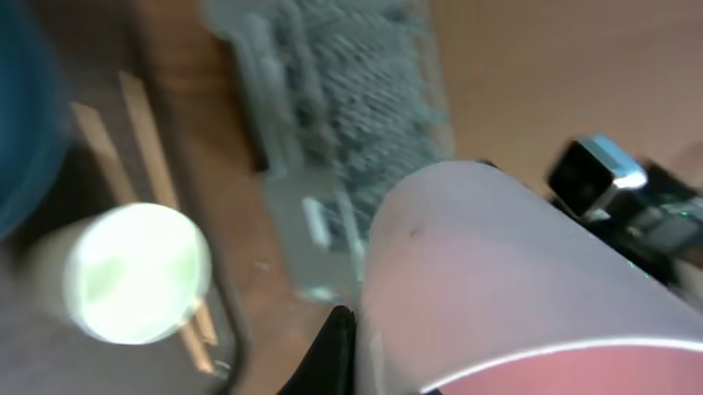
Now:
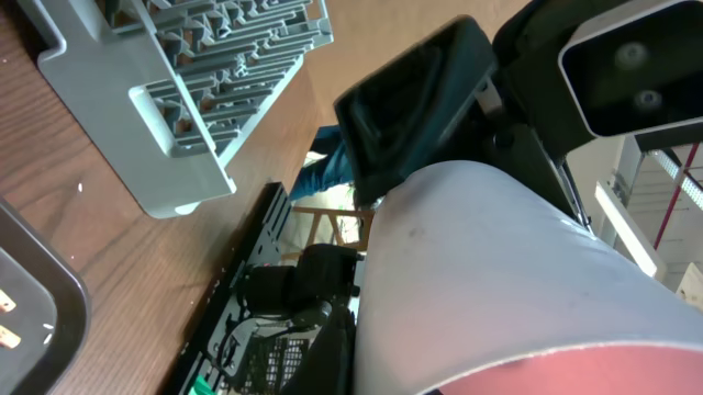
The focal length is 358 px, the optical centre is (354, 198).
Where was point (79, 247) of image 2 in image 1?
[253, 309]
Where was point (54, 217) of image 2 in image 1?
[245, 284]
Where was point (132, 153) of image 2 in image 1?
[300, 245]
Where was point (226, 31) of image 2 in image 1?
[371, 160]
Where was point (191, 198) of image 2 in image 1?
[333, 285]
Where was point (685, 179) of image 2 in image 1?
out of view
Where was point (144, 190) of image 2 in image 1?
[300, 274]
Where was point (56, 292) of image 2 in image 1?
[235, 339]
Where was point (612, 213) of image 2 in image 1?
out of view
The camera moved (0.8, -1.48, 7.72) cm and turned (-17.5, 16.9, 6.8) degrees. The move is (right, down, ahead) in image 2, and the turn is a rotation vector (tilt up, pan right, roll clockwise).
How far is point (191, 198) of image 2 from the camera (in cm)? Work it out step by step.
Same point in image 1: (333, 285)
Lens distortion: small
Corrected for the turn = (333, 285) rotated by (17.5, -16.9, -6.8) degrees = (228, 184)
Parallax in x = 228 - 191 = 37 px
Pixels from centre = 228 - 354 = -126 px
Depth = (focal length · move right - pixels from centre · move ahead) / parallax = (358 · 0.8 - (-126) · 7.72) / 37 = (286.4 - (-972.72)) / 37 = 1259.12 / 37 = 34.0 cm
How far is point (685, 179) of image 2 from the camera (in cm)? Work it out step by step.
Same point in image 1: out of view, so can't triangulate
Estimated depth ≈ 298.7 cm
